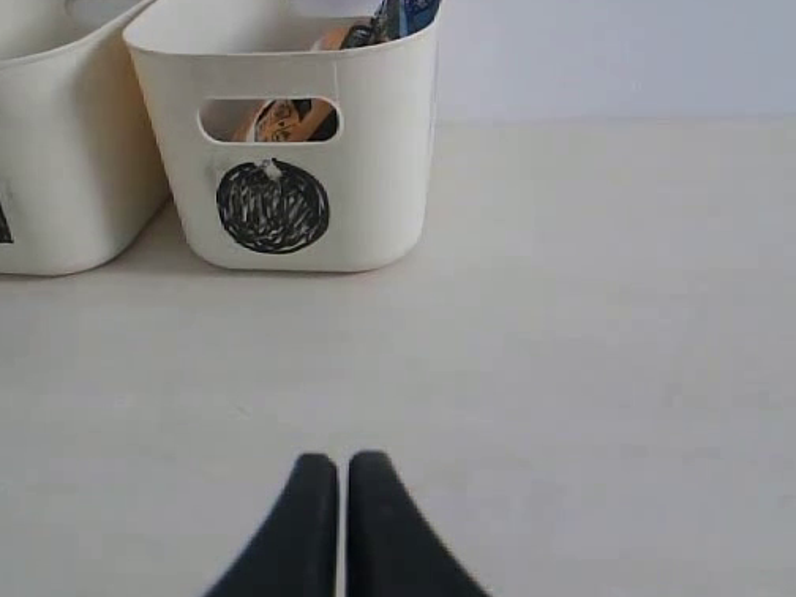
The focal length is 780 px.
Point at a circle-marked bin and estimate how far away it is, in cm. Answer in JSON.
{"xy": [225, 38], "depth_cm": 59.4}
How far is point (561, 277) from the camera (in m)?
0.467
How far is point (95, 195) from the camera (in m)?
0.486
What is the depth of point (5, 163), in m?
0.454
